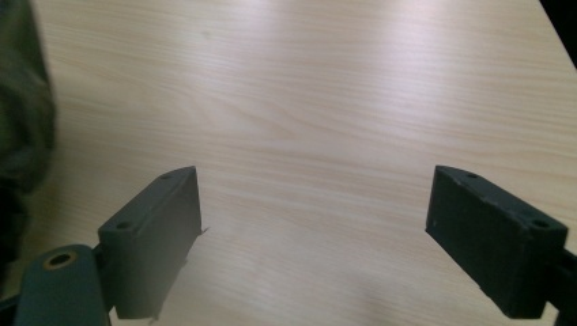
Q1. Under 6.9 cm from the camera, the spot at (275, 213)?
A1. no

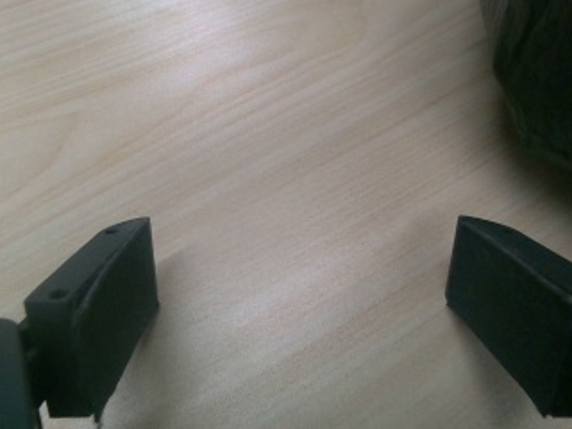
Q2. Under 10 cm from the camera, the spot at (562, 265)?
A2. yes

